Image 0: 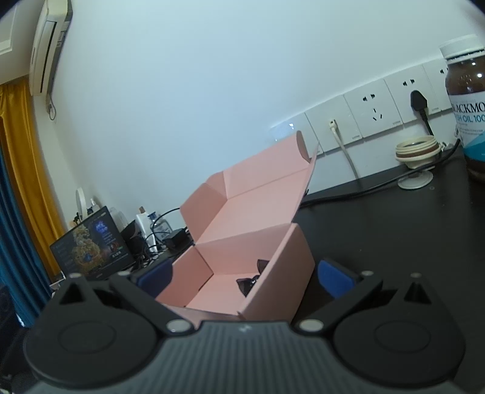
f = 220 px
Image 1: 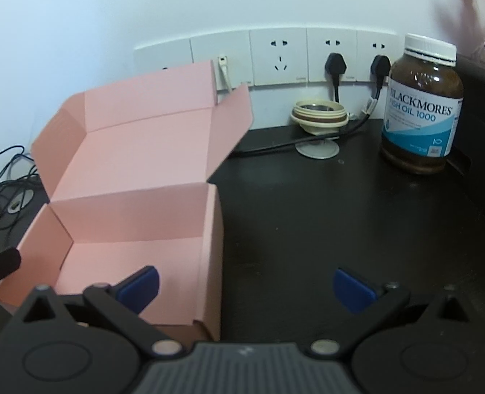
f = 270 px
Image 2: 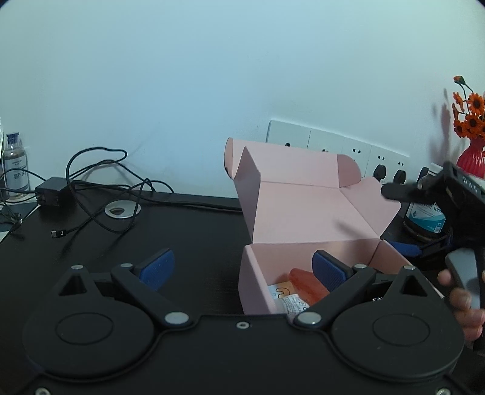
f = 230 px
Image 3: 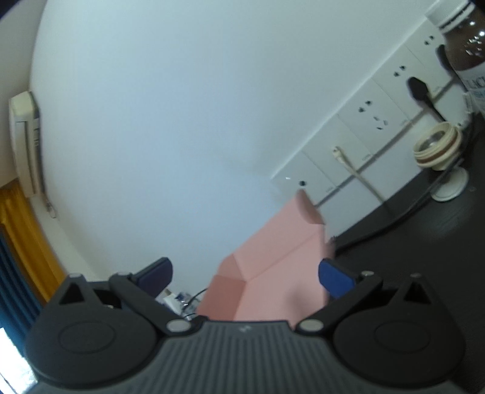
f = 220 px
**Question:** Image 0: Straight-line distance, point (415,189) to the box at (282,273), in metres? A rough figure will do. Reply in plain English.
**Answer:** Approximately 0.22 m.

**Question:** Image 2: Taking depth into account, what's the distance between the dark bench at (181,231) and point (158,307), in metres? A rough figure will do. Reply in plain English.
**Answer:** ~0.25 m

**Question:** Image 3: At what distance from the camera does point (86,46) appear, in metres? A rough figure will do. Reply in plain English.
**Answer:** It's about 0.44 m away.

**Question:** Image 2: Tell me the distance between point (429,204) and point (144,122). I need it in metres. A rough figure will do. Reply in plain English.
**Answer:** Estimated: 0.44 m.

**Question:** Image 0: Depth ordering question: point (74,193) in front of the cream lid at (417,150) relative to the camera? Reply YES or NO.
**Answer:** NO.

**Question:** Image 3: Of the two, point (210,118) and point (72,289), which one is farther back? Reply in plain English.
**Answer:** Point (210,118) is more distant.

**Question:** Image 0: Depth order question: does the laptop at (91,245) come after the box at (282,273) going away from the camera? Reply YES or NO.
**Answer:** YES.

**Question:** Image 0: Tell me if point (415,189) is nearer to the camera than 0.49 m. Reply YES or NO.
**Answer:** YES.

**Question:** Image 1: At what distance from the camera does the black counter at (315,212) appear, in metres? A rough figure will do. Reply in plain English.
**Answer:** The black counter at (315,212) sits about 0.26 m away.

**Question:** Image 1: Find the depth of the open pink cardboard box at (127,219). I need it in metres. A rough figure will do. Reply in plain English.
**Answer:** Its depth is about 0.22 m.

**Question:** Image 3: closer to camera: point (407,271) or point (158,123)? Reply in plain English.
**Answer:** Point (407,271).

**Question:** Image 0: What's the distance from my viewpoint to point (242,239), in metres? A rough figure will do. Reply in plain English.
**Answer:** About 0.27 m.

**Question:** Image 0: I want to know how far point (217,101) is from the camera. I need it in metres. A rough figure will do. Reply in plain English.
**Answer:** About 0.49 m.

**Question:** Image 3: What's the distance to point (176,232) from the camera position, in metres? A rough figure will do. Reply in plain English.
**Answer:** I'd say 0.62 m.

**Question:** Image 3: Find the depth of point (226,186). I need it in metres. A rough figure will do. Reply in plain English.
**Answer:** Close to 0.47 m.

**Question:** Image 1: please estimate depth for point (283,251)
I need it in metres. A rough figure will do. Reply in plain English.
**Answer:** About 0.22 m.

